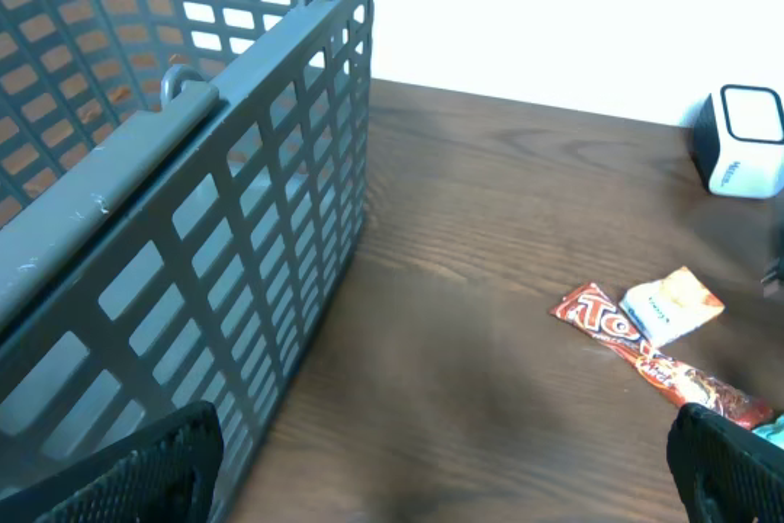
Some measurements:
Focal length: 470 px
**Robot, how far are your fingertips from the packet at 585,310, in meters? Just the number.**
0.340

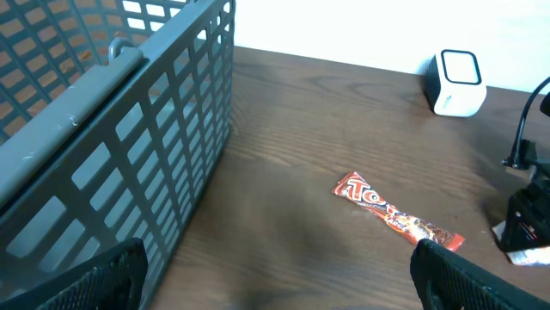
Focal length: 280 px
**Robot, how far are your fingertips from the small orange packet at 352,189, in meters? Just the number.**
0.339

